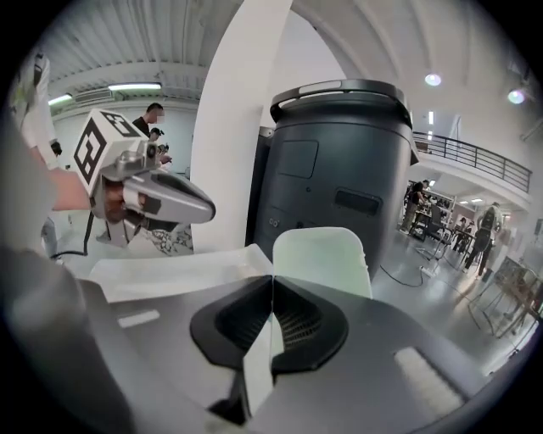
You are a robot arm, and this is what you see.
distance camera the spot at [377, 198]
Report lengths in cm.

28.0 centimetres, roughly.

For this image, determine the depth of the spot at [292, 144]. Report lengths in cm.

It's about 41.4 centimetres away.

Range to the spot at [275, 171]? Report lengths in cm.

It's about 48.8 centimetres away.

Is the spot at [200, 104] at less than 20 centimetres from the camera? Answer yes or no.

no

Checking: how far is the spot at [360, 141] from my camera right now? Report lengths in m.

That's 0.279 metres.

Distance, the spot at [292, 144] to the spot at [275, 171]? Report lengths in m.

They're about 0.122 metres apart.

